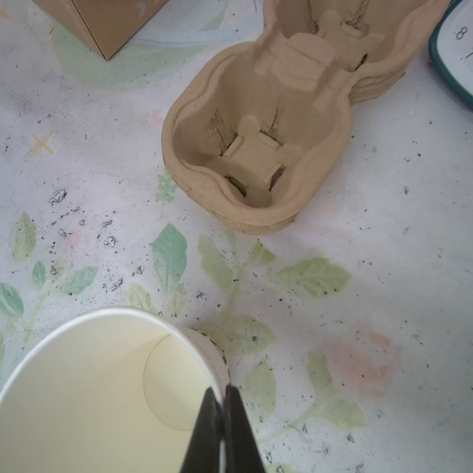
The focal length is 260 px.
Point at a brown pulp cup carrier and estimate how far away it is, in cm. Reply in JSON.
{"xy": [257, 130], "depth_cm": 20.6}
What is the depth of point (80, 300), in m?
0.22
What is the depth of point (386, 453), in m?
0.17
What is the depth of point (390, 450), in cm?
17.3
